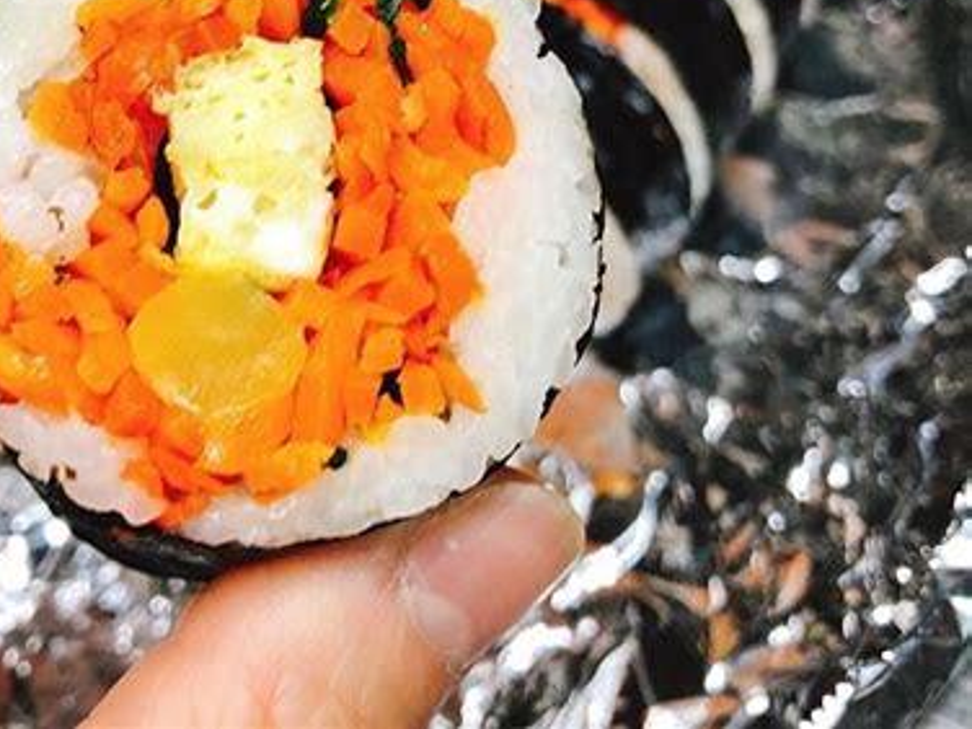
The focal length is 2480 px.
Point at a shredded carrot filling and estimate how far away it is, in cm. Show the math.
Pixel: (130, 262)
Edges: (37, 407), (487, 19)
Size in the image = √((487 - 37)² + (407 - 19)²) = 594 px
Real size ≈ 4.1 cm
Distance from the camera = focal length × real size / size in the image = 2480 × 4.1 / 594 = 17.1 cm
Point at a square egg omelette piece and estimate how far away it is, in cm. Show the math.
Pixel: (252, 161)
Edges: (249, 37), (264, 288)
Size in the image = √((264 - 249)² + (288 - 37)²) = 251 px
Real size ≈ 1.7 cm
Distance from the camera = focal length × real size / size in the image = 2480 × 1.7 / 251 = 16.8 cm
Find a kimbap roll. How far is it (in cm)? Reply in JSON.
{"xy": [257, 210], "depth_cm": 16.8}
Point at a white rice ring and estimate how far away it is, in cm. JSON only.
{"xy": [492, 215], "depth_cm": 17.7}
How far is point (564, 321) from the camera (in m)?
0.180
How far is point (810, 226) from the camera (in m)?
0.272
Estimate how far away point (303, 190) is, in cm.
16.9
